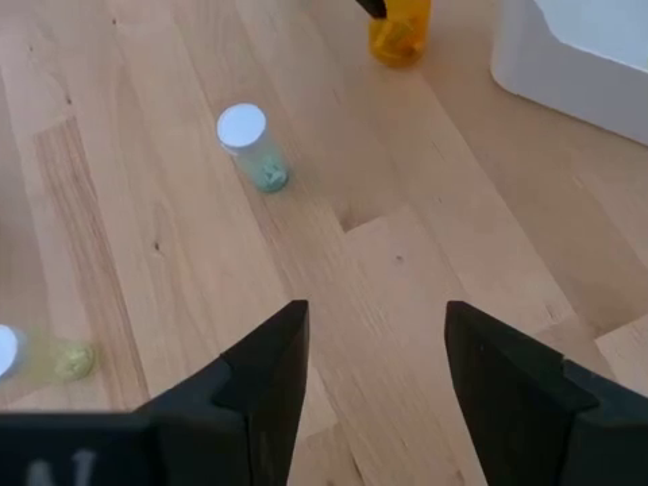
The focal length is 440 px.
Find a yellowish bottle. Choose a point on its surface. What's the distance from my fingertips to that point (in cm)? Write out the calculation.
Where the fingertips would meet: at (384, 318), depth ~ 10.9 cm
Yellowish bottle: at (400, 27), depth ~ 26.5 cm
Ahead = object depth - fingertip depth = 26.5 - 10.9 = 15.6 cm
Right of the fingertips ~ 2.5 cm
Down from the fingertips ~ -15.0 cm
Distance = sqrt(ahead**2 + right**2 + down**2) = sqrt(15.6**2 + 2.5**2 + (-15.0)**2) = 21.8 cm
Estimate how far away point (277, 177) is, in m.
0.271
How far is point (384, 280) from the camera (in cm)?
25.6
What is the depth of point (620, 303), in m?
0.237
